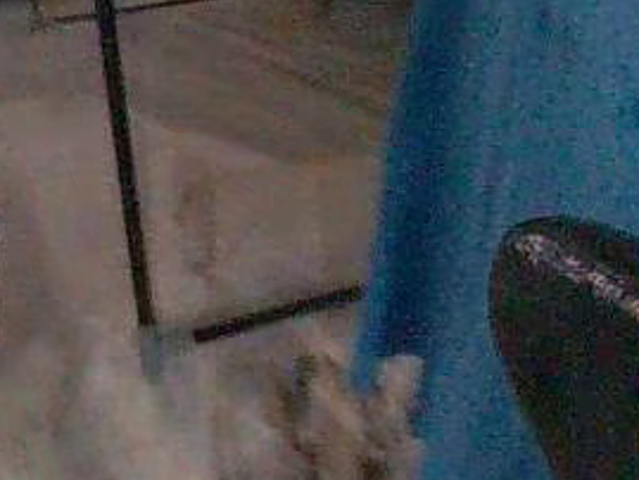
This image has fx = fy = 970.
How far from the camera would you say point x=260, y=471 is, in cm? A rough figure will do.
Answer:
94 cm.
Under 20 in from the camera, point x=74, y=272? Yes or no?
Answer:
No.
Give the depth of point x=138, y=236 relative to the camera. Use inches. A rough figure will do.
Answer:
36 in.
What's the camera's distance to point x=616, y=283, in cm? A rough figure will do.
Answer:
9 cm.
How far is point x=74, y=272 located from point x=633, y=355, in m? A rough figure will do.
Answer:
1.04 m.
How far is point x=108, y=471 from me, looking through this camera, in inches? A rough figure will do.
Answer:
36 in.
